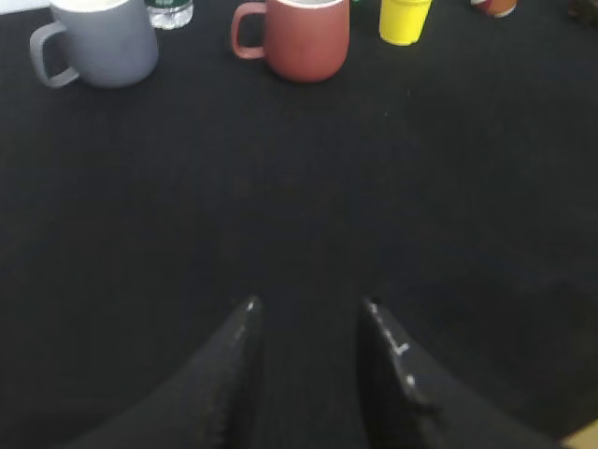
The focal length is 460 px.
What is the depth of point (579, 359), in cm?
29.7
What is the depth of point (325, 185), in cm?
38.6
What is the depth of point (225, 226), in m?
0.354
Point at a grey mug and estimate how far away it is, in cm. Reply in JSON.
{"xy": [98, 42], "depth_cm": 41.8}
